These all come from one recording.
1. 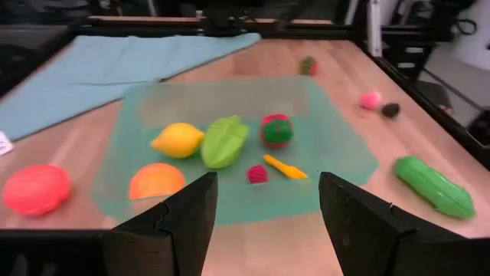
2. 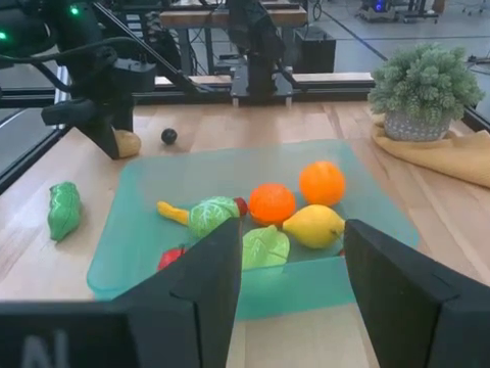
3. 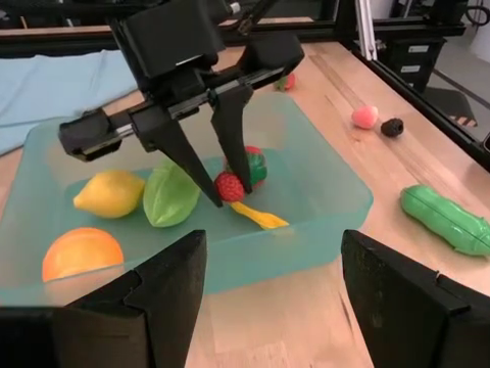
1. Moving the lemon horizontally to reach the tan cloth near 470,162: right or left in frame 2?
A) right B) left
A)
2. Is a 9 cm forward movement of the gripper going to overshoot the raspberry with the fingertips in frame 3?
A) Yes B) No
B)
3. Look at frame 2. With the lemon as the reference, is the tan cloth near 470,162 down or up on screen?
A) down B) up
B)
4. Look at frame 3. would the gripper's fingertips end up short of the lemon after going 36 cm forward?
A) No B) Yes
A)
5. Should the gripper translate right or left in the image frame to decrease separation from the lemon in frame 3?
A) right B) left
B)
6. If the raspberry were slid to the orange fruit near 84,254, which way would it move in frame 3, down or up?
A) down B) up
A)
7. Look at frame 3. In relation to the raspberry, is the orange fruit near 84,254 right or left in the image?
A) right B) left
B)
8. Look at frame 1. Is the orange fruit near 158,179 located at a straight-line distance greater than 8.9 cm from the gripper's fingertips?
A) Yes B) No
A)
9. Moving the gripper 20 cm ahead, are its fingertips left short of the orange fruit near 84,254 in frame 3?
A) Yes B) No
B)
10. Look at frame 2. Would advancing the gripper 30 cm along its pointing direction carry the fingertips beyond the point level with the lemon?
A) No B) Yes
B)
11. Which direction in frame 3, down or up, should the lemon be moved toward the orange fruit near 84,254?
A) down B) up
A)
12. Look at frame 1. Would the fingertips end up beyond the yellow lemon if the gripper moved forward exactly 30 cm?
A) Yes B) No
A)
